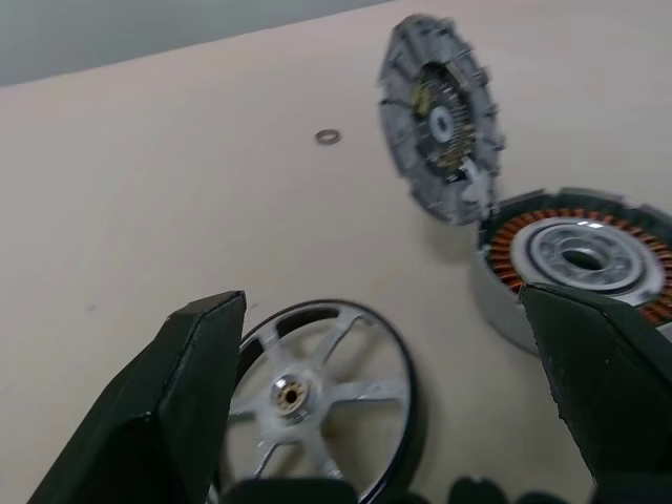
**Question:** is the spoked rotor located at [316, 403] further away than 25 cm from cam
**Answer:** no

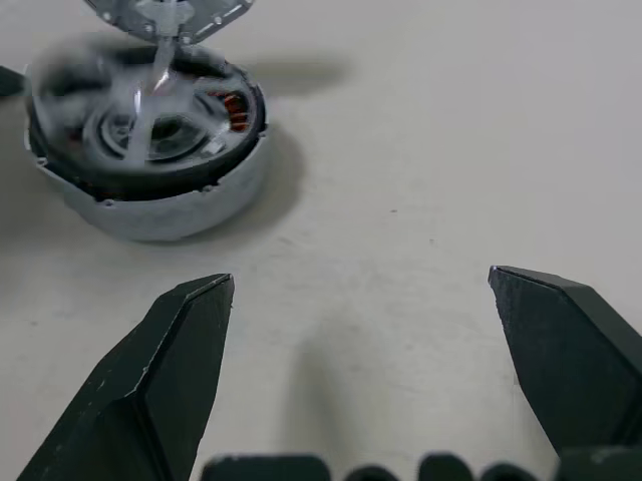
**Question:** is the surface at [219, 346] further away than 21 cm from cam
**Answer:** no

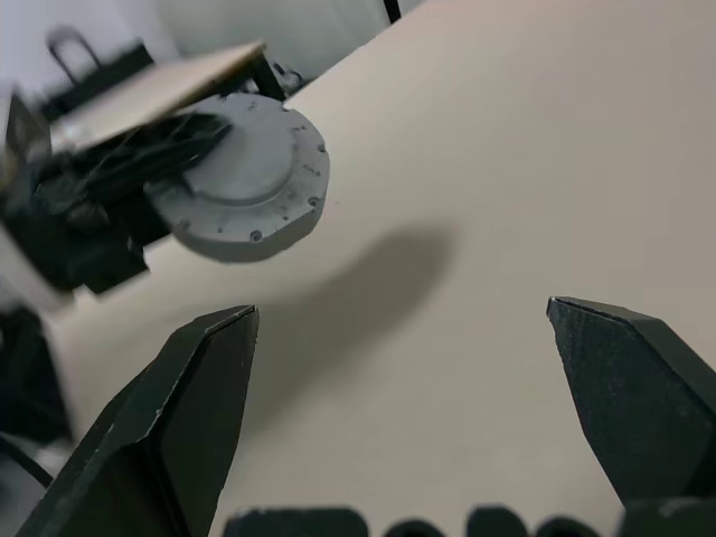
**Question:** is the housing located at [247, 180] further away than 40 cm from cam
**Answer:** no

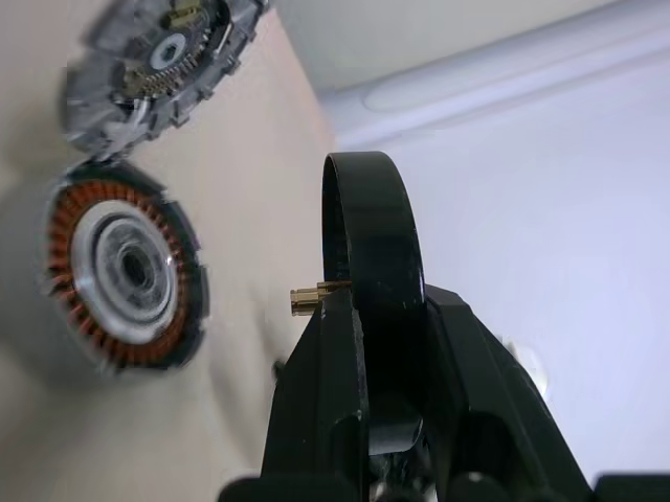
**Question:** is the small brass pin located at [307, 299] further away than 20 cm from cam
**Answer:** no

